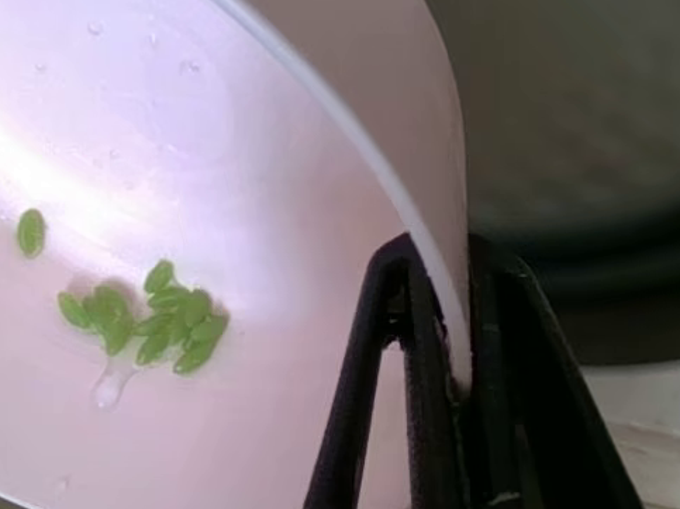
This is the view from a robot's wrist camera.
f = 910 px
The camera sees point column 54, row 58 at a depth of 6.5 inches.
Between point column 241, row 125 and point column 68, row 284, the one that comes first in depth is point column 241, row 125.
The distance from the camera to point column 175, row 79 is 6.3 inches.
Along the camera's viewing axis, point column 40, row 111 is 6.9 inches out.
